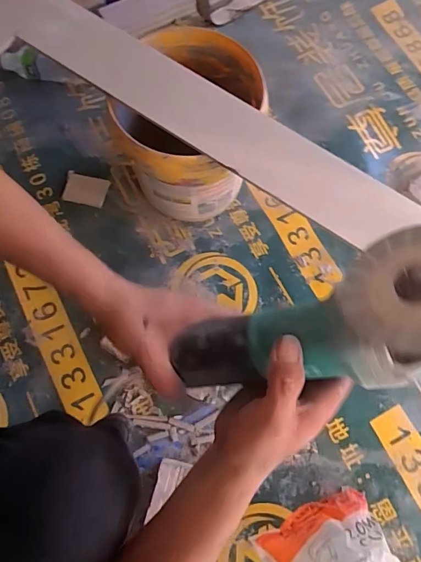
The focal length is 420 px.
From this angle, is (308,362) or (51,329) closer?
(308,362)

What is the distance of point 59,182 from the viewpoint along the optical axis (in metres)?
0.855

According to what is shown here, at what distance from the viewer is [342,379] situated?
0.332 metres

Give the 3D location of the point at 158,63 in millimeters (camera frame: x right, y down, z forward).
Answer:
(-77, -318, 608)

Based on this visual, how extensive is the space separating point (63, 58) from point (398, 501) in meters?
0.862

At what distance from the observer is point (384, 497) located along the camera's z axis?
678 mm

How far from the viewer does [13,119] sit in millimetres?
876

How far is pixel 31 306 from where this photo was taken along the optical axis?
0.759 metres

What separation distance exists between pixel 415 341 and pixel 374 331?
0.025 metres

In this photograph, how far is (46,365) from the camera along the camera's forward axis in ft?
2.390

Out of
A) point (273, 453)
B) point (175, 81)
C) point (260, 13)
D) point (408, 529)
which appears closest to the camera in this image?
point (273, 453)

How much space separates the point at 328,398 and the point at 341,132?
0.704 m

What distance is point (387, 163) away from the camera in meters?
0.869

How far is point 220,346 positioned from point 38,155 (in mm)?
716

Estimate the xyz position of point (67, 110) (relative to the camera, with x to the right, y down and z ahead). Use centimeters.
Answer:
(-30.2, -35.8, 87.7)

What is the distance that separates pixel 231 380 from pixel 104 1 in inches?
36.56

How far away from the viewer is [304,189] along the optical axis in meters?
0.560

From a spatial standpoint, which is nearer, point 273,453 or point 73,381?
point 273,453

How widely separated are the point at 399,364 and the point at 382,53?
93.7 centimetres

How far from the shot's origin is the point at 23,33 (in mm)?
619

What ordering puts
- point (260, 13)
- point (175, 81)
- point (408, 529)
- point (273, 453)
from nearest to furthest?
1. point (273, 453)
2. point (175, 81)
3. point (408, 529)
4. point (260, 13)

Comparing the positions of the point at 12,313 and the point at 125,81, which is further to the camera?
the point at 12,313

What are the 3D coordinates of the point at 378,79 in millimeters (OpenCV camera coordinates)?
(372, -447, 923)
